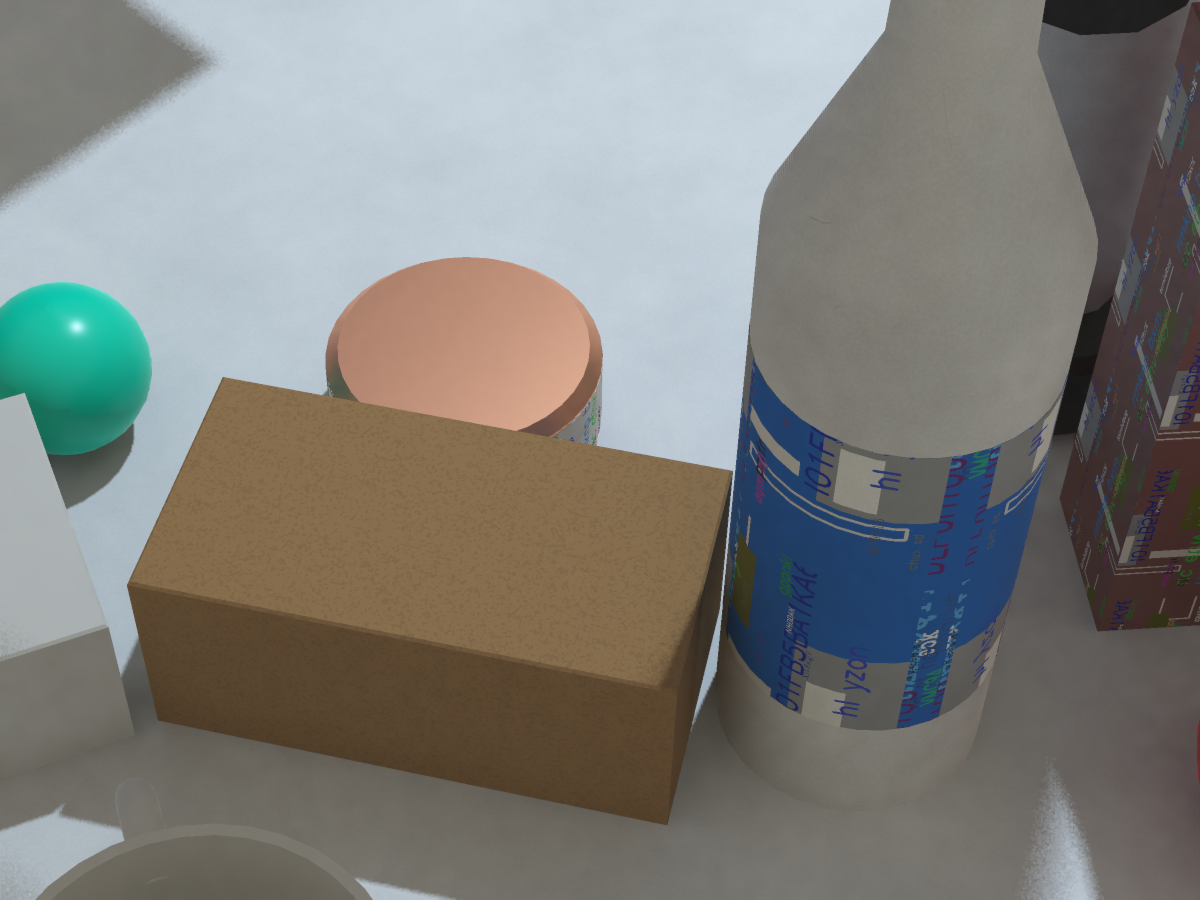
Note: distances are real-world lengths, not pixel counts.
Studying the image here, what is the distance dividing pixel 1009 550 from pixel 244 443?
0.694 feet

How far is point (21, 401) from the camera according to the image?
2.140ft

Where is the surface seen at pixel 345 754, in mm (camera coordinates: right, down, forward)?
(-71, 85, 634)

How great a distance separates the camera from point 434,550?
1.983ft

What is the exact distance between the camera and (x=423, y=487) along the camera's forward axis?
61.9 centimetres

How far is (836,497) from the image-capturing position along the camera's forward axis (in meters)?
0.533

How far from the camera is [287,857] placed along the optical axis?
1.672 feet

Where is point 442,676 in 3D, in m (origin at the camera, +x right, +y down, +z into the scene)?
(-0.041, 0.059, 0.594)

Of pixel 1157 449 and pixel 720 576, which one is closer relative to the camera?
pixel 1157 449

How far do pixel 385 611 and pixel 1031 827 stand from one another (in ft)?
0.619

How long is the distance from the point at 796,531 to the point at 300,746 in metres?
0.169

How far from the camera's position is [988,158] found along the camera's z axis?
0.470 m

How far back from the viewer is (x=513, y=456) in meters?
0.626

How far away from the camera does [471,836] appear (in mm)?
622

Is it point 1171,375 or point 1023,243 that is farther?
point 1171,375

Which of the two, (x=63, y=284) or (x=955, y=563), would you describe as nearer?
(x=955, y=563)

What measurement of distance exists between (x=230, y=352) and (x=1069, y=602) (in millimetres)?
278

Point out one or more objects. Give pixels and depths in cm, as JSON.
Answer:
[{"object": "ball", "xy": [74, 364], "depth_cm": 67.1}, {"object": "box", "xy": [435, 597], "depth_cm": 59.4}]
